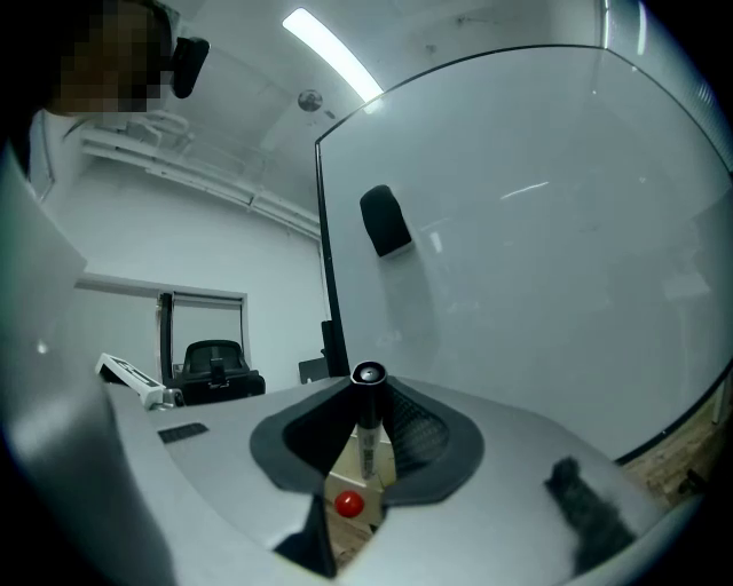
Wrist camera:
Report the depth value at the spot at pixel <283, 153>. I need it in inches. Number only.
71.6
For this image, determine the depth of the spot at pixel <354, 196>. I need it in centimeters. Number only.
31.1
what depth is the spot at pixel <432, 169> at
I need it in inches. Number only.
9.1
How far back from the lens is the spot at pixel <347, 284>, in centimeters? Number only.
29.1
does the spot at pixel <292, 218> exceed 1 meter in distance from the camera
Yes
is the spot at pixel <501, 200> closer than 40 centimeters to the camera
Yes
